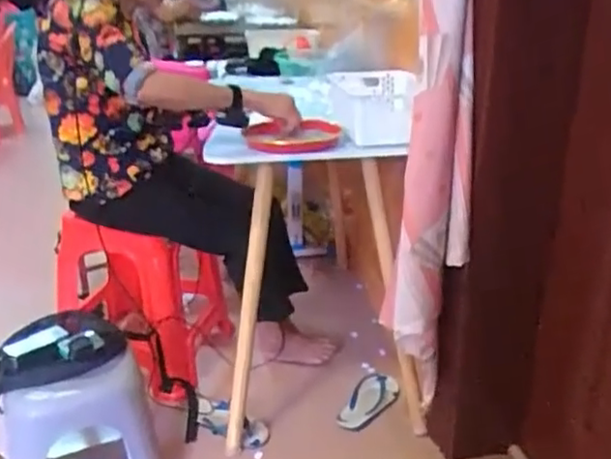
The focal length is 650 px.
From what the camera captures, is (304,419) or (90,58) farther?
(304,419)

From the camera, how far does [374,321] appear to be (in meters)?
2.147

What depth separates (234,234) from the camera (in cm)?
164.9

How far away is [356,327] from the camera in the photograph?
215.2 cm

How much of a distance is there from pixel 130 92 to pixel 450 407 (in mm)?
1041

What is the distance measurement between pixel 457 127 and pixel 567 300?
44.2cm

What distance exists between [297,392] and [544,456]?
26.70 inches

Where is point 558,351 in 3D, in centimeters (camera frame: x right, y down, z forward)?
(54.8, 26.3, 140.4)

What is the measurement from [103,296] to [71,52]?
0.959 meters

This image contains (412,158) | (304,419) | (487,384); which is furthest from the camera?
(304,419)

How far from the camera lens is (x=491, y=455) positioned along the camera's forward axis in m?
1.582

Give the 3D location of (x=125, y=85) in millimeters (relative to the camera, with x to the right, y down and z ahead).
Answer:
(-358, -285, 1285)

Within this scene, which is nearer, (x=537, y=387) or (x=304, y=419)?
(x=537, y=387)

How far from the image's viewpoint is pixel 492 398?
153.3 centimetres

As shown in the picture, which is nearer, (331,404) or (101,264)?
(331,404)

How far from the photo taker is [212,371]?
1.823 meters

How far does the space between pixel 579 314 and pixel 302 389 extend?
2.759 feet

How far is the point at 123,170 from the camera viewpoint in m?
1.544

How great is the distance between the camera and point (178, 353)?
5.582 feet

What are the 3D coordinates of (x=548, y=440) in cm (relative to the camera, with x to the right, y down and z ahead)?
(56.8, 49.1, 151.4)

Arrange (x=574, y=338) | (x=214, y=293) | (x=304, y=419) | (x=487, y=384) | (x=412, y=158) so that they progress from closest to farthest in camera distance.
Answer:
(x=412, y=158) < (x=574, y=338) < (x=487, y=384) < (x=304, y=419) < (x=214, y=293)

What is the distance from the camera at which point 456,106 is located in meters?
1.147

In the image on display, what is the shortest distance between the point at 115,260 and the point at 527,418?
1090mm
